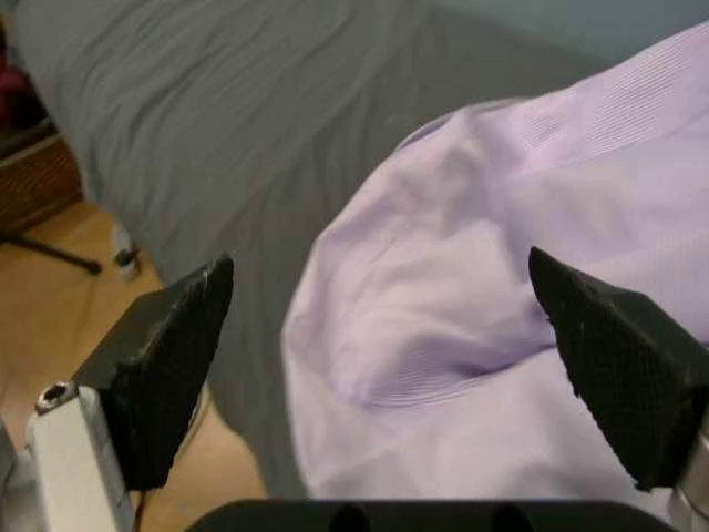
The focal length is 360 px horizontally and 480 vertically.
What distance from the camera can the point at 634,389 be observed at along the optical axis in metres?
0.082

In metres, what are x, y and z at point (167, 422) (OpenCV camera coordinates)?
(-0.043, 0.027, 0.084)

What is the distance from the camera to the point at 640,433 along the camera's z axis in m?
0.080

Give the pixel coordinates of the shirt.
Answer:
(499,222)

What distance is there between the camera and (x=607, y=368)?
0.090 metres

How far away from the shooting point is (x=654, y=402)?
3.00 inches

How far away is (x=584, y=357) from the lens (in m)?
0.098

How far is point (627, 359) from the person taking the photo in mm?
83

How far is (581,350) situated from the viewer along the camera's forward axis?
9.9cm

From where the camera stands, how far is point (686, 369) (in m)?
0.071
